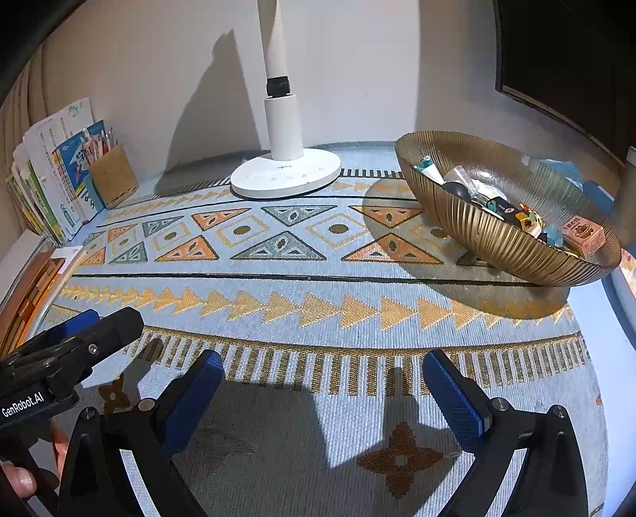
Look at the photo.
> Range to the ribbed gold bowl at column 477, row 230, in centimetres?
13.2cm
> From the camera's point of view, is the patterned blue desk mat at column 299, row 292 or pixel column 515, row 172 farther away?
pixel column 515, row 172
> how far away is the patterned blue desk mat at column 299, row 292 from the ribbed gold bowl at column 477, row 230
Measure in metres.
0.132m
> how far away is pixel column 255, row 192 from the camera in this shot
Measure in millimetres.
273mm
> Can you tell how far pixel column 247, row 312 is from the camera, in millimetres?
170mm
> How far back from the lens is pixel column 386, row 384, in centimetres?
12.8cm
